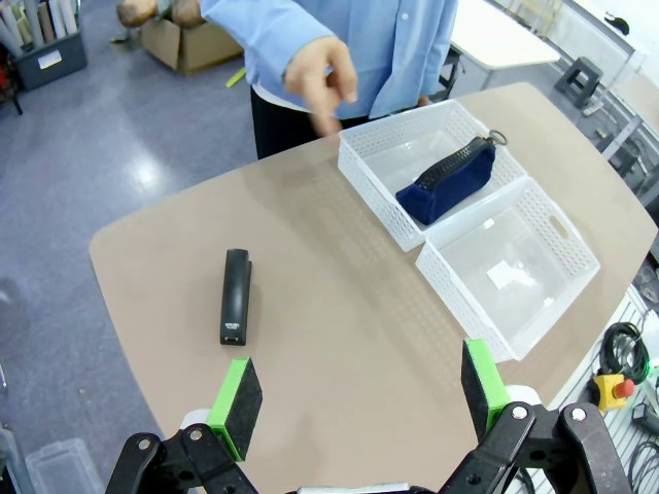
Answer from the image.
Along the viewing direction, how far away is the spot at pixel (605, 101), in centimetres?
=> Somewhere near 290.9 centimetres.
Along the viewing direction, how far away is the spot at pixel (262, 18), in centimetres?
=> Somewhere near 40.1 centimetres.
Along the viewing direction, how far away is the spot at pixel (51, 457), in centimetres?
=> Somewhere near 94.1 centimetres.
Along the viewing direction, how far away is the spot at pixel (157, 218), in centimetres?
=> Somewhere near 52.1 centimetres.
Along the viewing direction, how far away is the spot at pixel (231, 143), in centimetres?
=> Somewhere near 180.8 centimetres.
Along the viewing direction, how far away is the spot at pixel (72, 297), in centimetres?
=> Somewhere near 128.4 centimetres.
